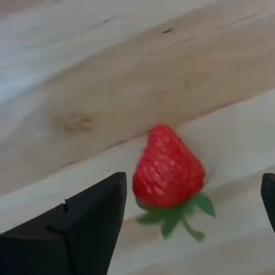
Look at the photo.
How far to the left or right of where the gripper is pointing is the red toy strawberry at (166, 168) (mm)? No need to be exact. Left by 13 mm
